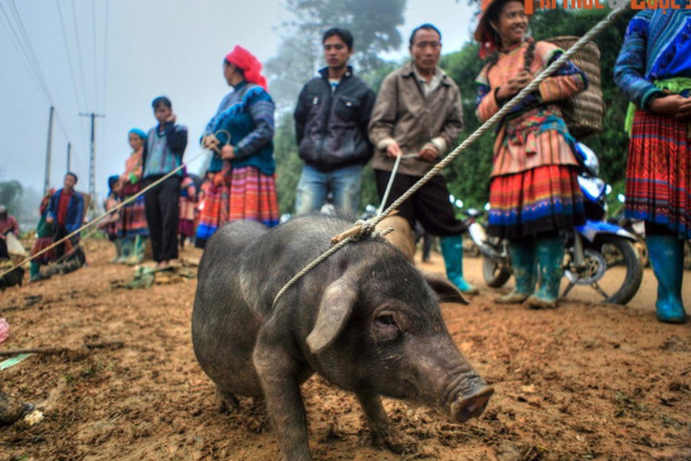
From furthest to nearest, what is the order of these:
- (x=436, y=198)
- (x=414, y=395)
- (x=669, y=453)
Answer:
(x=436, y=198), (x=669, y=453), (x=414, y=395)

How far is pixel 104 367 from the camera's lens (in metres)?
2.86

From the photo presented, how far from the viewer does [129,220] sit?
362 inches

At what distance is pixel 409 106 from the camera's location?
439 cm

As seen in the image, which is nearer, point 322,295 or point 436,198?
point 322,295

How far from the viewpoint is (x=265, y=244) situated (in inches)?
76.5

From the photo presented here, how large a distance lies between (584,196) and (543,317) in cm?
162

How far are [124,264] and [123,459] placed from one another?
331 inches

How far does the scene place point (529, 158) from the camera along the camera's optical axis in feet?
12.9

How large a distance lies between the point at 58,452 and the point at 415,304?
1678 millimetres

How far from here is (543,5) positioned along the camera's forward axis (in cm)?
367

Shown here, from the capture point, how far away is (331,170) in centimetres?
461

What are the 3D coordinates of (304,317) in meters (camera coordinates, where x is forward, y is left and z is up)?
(1.58, 0.15, -0.31)

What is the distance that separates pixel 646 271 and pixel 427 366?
6.38 meters

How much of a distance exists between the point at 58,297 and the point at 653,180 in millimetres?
6156

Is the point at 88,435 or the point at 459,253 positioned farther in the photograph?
the point at 459,253

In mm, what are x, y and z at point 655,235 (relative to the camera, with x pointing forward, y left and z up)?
(3302, -2261, -36)

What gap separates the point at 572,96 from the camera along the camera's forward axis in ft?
12.7

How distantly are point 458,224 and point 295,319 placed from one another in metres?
3.35

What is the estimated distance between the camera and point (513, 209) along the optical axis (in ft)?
13.3

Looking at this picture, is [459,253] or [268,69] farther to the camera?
[268,69]

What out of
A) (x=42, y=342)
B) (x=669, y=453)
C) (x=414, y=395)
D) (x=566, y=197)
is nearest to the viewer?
(x=414, y=395)

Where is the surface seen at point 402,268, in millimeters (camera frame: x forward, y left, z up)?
(1591, -203, -136)
